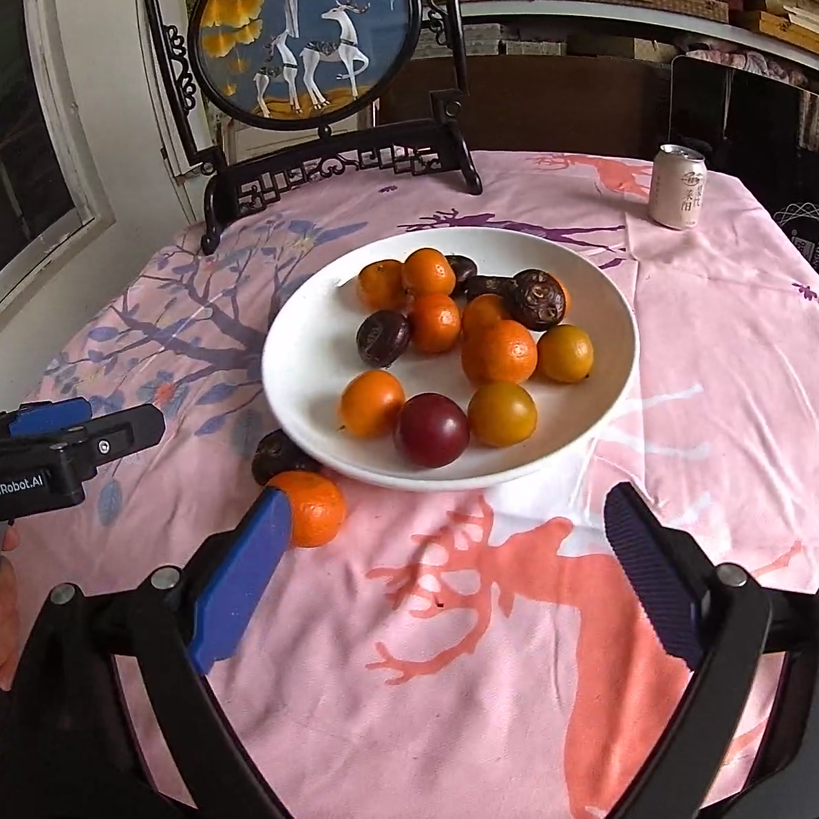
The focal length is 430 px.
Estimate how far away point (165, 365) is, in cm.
33.2
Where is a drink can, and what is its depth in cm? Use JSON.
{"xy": [676, 193], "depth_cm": 38.8}
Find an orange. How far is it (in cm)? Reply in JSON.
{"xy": [317, 503], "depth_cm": 19.1}
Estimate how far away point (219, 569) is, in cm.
7.3
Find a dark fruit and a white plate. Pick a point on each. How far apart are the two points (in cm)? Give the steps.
Dark fruit: pixel (431, 429), depth ≈ 21.2 cm
White plate: pixel (310, 357), depth ≈ 29.6 cm
Gap in the image plane ≈ 10.1 cm
Depth gap = 29.6 - 21.2 = 8.4 cm
Total distance = √(gap in the image plane² + depth gap²) = √(10.1² + 8.4²) = 13.1 cm
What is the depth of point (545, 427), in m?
0.24
